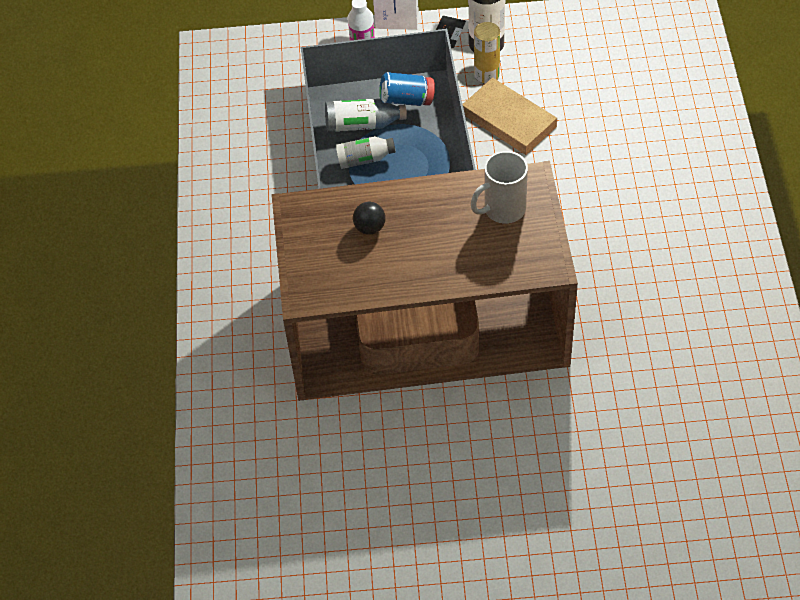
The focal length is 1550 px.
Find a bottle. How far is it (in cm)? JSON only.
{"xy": [364, 151], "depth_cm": 304.8}
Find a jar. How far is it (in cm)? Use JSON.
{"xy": [406, 89], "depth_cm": 307.5}
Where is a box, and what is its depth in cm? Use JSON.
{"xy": [509, 116], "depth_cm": 313.3}
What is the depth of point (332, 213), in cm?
271.4
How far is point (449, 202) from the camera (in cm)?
271.6
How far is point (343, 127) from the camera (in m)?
3.103
